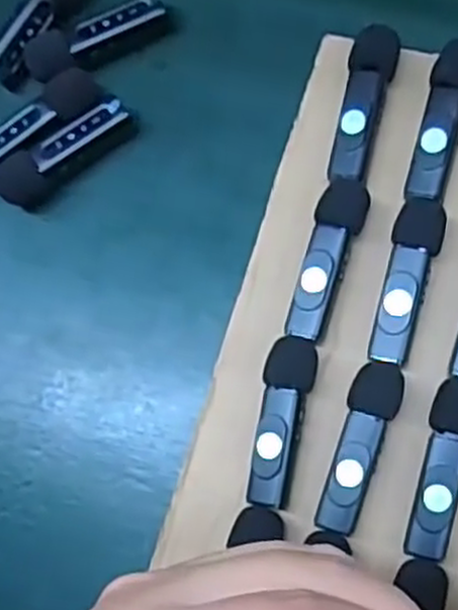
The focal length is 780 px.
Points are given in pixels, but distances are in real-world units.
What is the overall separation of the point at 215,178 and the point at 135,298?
62 millimetres

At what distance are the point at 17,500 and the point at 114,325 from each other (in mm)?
83

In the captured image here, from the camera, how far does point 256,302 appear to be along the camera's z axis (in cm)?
31.7

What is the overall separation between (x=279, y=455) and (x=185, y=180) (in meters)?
0.13

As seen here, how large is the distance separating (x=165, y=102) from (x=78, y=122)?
39 millimetres

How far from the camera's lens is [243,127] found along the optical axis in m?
0.34

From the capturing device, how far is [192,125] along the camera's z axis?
35.3cm

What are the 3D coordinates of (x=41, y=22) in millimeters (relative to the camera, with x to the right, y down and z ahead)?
(-81, -123, 368)

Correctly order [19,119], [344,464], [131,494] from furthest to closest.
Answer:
[19,119] → [131,494] → [344,464]

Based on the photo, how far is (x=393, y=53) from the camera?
32.1cm

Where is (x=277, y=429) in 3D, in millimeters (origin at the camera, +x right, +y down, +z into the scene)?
(18, 46, 288)

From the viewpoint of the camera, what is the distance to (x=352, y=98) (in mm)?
316

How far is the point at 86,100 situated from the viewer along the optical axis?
1.177 feet

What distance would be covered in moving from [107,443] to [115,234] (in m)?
0.09

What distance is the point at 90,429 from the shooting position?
32.9 centimetres

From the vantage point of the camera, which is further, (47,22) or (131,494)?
(47,22)

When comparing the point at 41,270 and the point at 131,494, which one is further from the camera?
the point at 41,270

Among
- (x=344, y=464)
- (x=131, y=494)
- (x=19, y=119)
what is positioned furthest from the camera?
(x=19, y=119)

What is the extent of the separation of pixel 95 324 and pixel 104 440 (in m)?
0.05

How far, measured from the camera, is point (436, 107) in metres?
0.31

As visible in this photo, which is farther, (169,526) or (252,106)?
(252,106)

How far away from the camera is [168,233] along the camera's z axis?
1.134 feet

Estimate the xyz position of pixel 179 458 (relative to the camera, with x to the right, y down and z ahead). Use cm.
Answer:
(-2.0, 6.2, 31.7)
